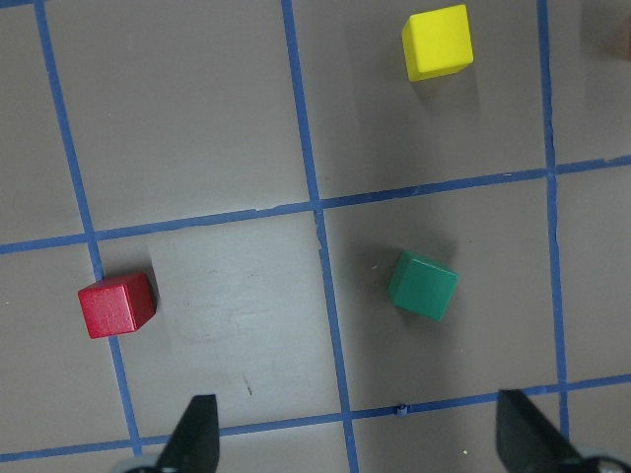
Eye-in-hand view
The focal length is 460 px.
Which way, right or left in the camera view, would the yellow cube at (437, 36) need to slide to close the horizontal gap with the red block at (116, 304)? left
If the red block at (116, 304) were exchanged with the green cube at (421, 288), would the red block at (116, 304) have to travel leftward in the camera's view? no
